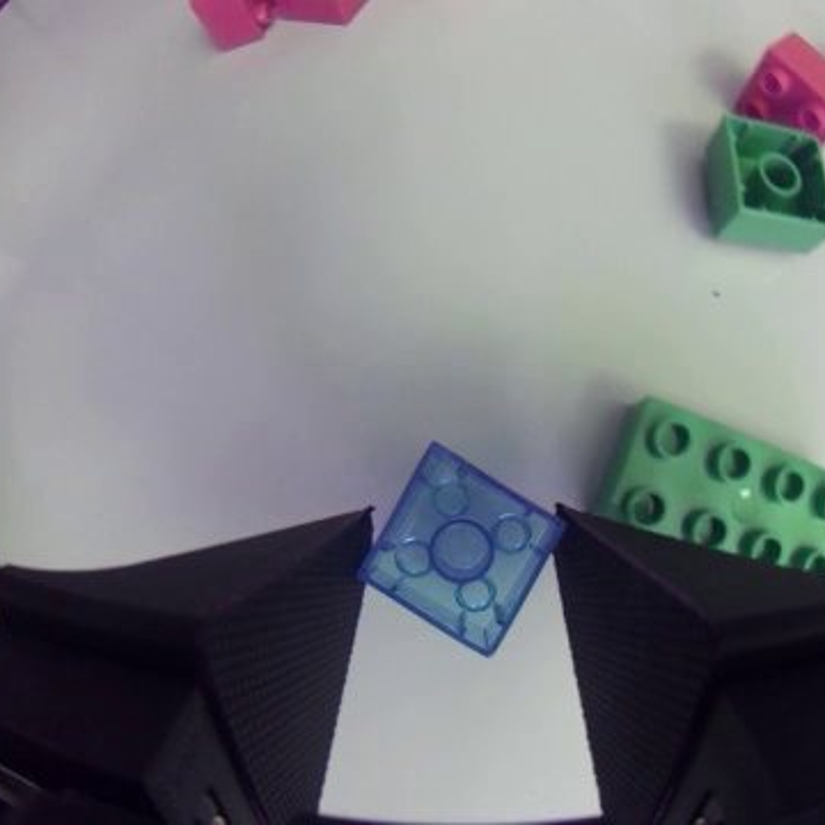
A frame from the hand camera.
(1) Nudge the translucent blue brick located at x=466, y=546 a little leftward in the picture: are the large green brick located at x=704, y=484 and the translucent blue brick located at x=466, y=546 then closer together or further apart?
Solution: Further apart
(2) If I want to set a napkin beside the translucent blue brick located at x=466, y=546 on the side away from the large green brick located at x=704, y=484, which side of the translucent blue brick located at x=466, y=546 is that in the image, left or right?
Solution: Left
